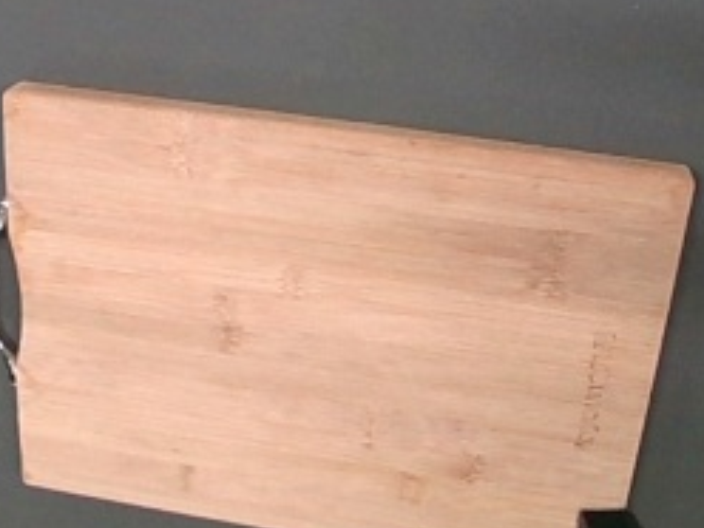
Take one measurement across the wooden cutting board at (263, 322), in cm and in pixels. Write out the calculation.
Physical size: about 32.3 cm
Opposite edges: (20, 289), (650, 376)
Apparent size = sqrt((650 - 20)^2 + (376 - 289)^2) = 636 px
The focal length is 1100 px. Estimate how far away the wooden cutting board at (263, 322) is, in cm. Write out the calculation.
Distance = focal length * physical size / apparent size = 1100 * 32.3 / 636 = 55.9 cm
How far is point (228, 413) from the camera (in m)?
0.584
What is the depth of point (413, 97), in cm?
51.6
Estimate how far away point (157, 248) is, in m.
0.554
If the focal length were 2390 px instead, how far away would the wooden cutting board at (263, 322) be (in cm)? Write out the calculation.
Distance = focal length * physical size / apparent size = 2390 * 32.3 / 636 = 121.4 cm
